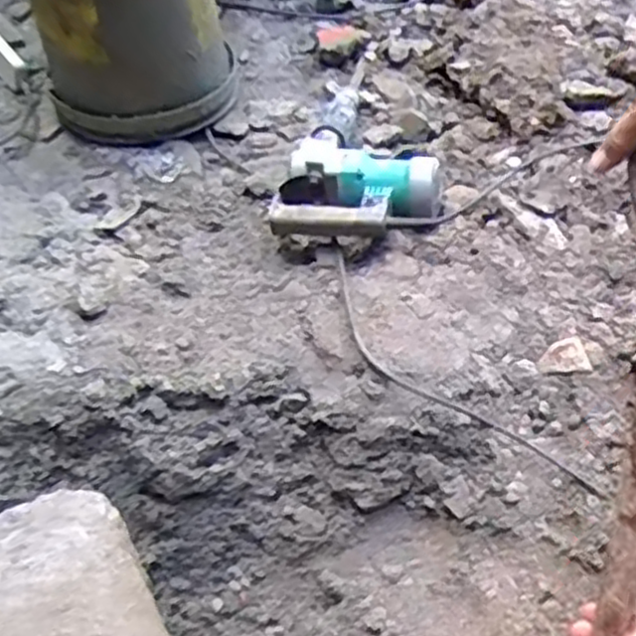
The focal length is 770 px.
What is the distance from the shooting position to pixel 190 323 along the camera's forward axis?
1.06 metres

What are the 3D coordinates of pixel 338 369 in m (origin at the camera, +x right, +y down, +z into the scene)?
(0.028, 0.067, 1.006)

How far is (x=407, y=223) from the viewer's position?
3.557 ft

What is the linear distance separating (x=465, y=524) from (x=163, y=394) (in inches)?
16.86

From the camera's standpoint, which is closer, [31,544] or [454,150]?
[31,544]

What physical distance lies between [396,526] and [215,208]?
1.756 ft

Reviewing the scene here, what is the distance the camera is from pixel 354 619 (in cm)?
99.9

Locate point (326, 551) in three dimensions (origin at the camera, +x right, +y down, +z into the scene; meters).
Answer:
(0.012, 0.311, 1.023)

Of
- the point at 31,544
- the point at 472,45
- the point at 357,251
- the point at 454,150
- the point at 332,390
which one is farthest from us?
the point at 472,45

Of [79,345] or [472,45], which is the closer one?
[79,345]

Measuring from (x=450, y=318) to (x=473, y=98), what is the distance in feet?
1.62

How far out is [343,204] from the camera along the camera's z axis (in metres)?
1.07

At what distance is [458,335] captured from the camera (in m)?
1.03

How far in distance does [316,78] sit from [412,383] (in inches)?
25.25

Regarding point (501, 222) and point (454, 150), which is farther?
point (454, 150)

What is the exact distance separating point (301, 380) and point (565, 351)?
14.44 inches

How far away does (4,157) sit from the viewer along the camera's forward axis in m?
1.29

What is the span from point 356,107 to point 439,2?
1.377ft

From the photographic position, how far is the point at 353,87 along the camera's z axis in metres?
1.34

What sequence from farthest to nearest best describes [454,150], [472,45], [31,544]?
[472,45]
[454,150]
[31,544]

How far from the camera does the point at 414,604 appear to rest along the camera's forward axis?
3.251ft

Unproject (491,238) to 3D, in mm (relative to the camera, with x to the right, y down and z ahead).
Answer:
(248, -113, 1086)

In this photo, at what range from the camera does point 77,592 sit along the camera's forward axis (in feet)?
1.76
